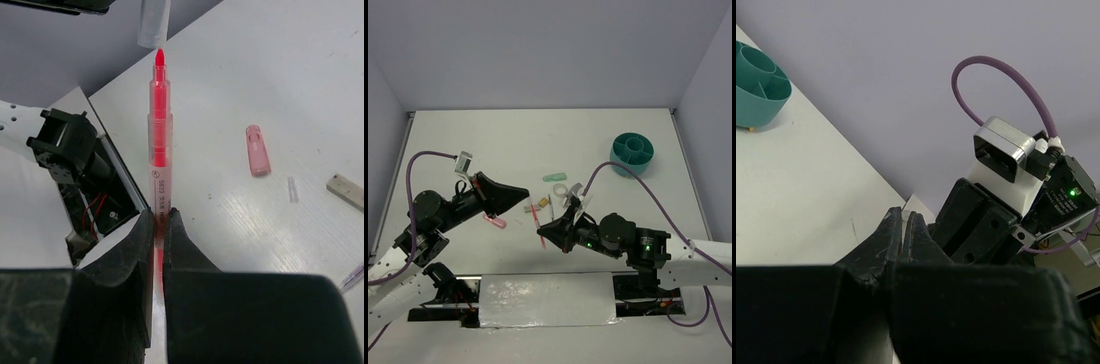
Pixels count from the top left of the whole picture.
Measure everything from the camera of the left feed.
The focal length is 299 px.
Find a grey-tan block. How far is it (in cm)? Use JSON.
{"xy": [351, 192], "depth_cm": 34.8}
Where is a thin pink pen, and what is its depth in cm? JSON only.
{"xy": [158, 144], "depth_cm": 12.0}
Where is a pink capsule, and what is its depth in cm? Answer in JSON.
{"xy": [258, 150], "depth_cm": 42.4}
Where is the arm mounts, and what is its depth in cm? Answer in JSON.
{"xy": [76, 151], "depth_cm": 40.0}
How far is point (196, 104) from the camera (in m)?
0.529
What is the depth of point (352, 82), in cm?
43.3
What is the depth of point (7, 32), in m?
0.557
